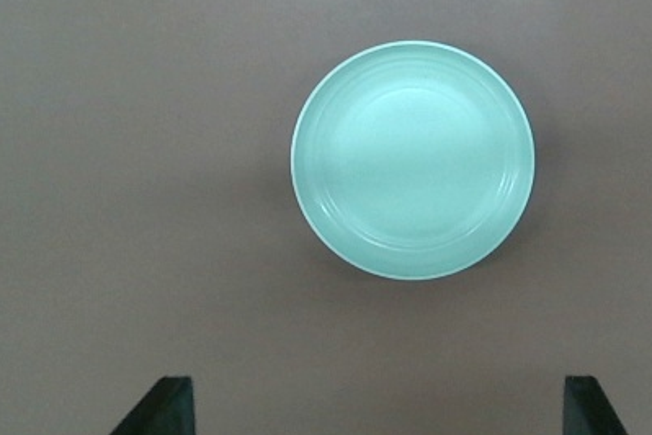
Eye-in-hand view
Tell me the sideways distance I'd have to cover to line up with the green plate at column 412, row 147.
Right by 0.003 m
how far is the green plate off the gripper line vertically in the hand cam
Up by 0.032 m
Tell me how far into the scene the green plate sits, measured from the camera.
0.537 m
